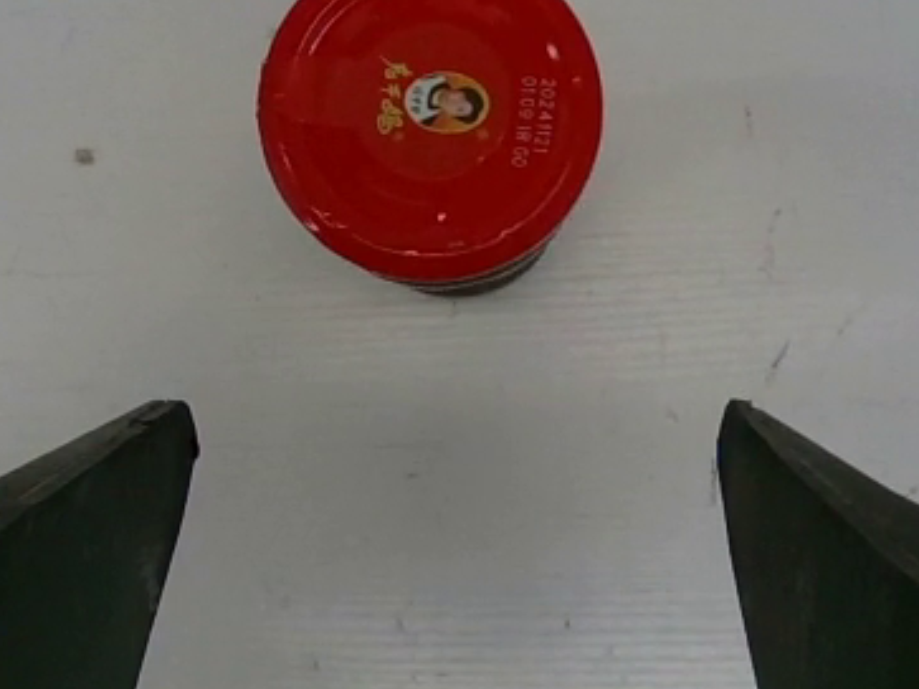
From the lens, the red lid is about 187 mm away.
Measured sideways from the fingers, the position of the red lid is 6 mm to the left.
